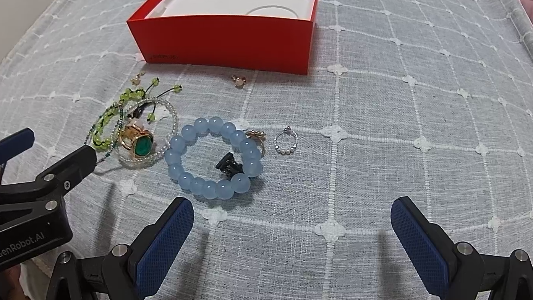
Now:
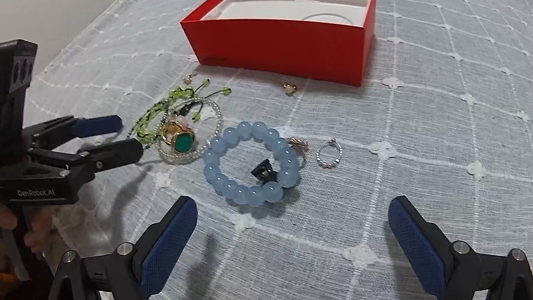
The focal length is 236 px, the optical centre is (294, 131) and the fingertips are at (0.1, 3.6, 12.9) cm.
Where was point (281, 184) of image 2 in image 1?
[247, 175]
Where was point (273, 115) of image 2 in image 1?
[227, 109]
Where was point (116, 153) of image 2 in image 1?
[78, 167]
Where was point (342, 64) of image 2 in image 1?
[289, 55]
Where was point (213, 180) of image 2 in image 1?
[179, 179]
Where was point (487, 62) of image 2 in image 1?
[426, 45]
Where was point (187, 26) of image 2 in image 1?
[133, 25]
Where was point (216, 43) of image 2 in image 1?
[163, 41]
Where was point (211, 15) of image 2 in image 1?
[156, 11]
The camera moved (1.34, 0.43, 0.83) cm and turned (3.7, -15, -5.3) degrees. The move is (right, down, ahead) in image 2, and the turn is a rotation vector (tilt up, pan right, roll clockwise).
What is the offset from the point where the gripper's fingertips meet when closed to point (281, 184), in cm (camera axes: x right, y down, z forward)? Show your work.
Match in image 1: (247, 175)
Lens distortion: small
With the camera's turn undone = (247, 175) rotated by (-3.7, 15, 5.3) degrees = (305, 188)
Disparity in x = 305 - 281 = 24 px
Pixels from centre = 305 - 294 = 11 px
Depth = (focal length * move right - pixels from centre * move ahead) / disparity = (236 * 1.34 - 11 * 0.83) / 24 = (316.24 - 9.13) / 24 = 307.11 / 24 = 12.8 cm
Right of the camera = (x - centre x) * depth / focal length = (281 - 294) * 12.8 / 236 = -0.7 cm
Down from the camera = (y - centre y) * depth / focal length = (184 - 131) * 12.8 / 236 = 2.9 cm
Offset = (right, down, depth) - fingertips = (-0.7, 2.9, 12.8) - (0.1, 3.6, 12.9) = (-0.8, -0.7, -0.1) cm
Would the fingertips close on that exact spot? yes
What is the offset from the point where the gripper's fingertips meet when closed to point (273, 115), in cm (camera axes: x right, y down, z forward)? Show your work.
Match in image 1: (227, 109)
Lens distortion: too large to triangulate
Depth by eye ≈ 18.7 cm
Right of the camera = (x - centre x) * depth / focal length = (273 - 294) * 18.7 / 236 = -1.7 cm
Down from the camera = (y - centre y) * depth / focal length = (115 - 131) * 18.7 / 236 = -1.3 cm
Offset = (right, down, depth) - fingertips = (-1.7, -1.3, 18.7) - (0.1, 3.6, 12.9) = (-1.8, -4.9, 5.8) cm
Would the fingertips close on that exact spot? no
